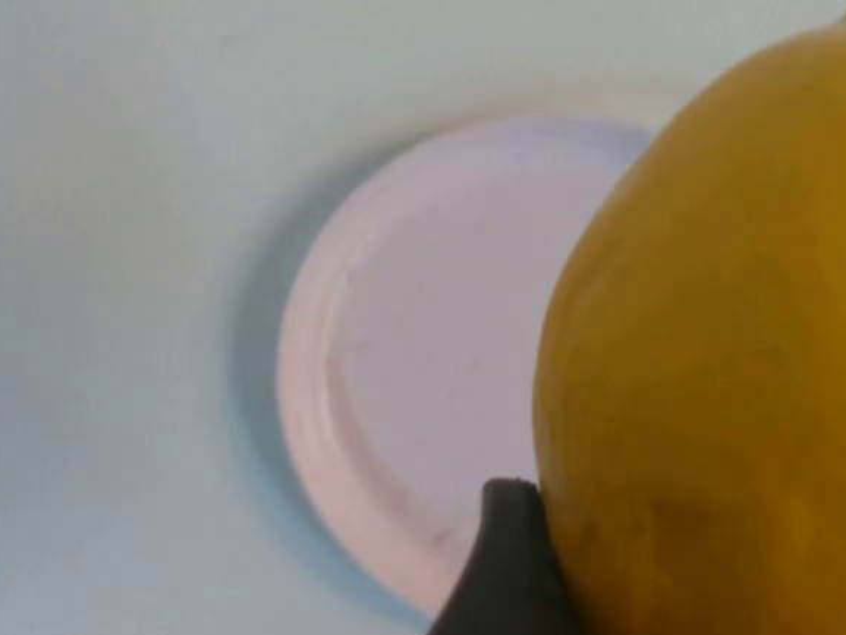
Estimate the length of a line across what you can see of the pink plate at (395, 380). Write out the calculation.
Real size ≈ 16.1 cm
Edge pixels: (353, 558), (502, 119)
Size in the image = sqrt((502 - 353)^2 + (558 - 119)^2) = 464 px
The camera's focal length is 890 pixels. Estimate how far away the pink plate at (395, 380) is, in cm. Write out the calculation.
Depth = focal length * real size / size in the image = 890 * 16.1 / 464 = 30.9 cm
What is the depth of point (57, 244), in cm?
33.3
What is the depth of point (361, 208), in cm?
30.5
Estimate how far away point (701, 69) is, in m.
0.308
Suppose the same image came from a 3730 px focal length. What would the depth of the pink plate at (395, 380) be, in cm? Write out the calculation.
Depth = focal length * real size / size in the image = 3730 * 16.1 / 464 = 129.4 cm
